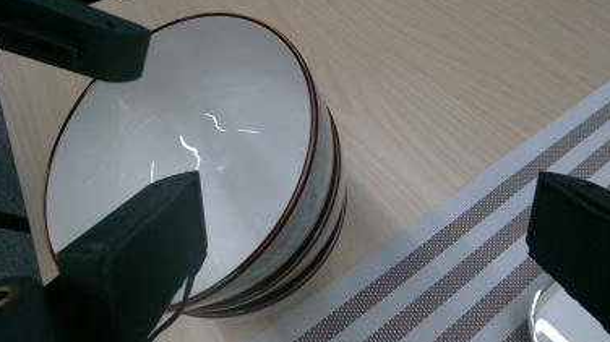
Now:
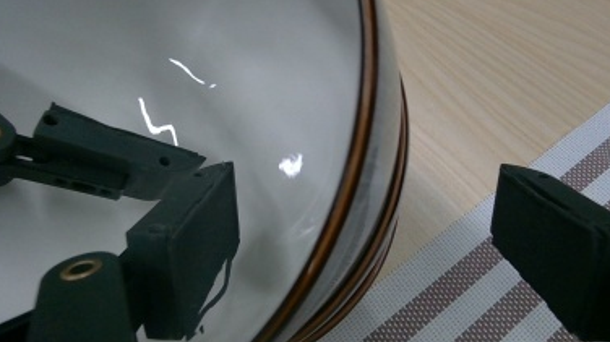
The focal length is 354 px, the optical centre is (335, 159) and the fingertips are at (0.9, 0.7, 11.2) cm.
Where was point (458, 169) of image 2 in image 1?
[405, 192]
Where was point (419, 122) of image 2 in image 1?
[378, 156]
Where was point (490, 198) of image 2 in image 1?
[428, 214]
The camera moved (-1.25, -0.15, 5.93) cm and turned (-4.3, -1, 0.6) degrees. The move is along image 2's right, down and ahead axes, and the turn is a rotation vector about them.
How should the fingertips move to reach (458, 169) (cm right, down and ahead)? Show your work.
Match in image 1: (405, 192)
Lens distortion: small
Corrected for the turn = (405, 192) rotated by (4.3, 1, -0.6) degrees = (411, 165)
Shift in x = 411 - 458 = -47 px
Pixels from centre = 411 - 335 = 76 px
Depth = (focal length * move right - pixels from centre * move ahead) / shift = (354 * (-1.25) - 76 * 5.93) / (-47) = (-442.5 - 450.68) / (-47) = -893.18 / (-47) = 19.0 cm
Right of the camera = (x - centre x) * depth / focal length = (458 - 335) * 19.0 / 354 = 6.6 cm
Down from the camera = (y - centre y) * depth / focal length = (169 - 159) * 19.0 / 354 = 0.5 cm
Offset = (right, down, depth) - fingertips = (6.6, 0.5, 19.0) - (0.9, 0.7, 11.2) = (5.7, -0.2, 7.8) cm
Between the fingers? no
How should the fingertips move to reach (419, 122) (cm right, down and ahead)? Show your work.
Match in image 1: (378, 156)
Lens distortion: small
Corrected for the turn = (378, 156) rotated by (4.3, 1, -0.6) degrees = (384, 129)
Shift in x = 384 - 419 = -35 px
Pixels from centre = 384 - 335 = 49 px
Depth = (focal length * move right - pixels from centre * move ahead) / shift = (354 * (-1.25) - 49 * 5.93) / (-35) = (-442.5 - 290.57) / (-35) = -733.07 / (-35) = 20.9 cm
Right of the camera = (x - centre x) * depth / focal length = (419 - 335) * 20.9 / 354 = 5.0 cm
Down from the camera = (y - centre y) * depth / focal length = (122 - 159) * 20.9 / 354 = -2.2 cm
Offset = (right, down, depth) - fingertips = (5.0, -2.2, 20.9) - (0.9, 0.7, 11.2) = (4.1, -2.9, 9.7) cm
Between the fingers? no
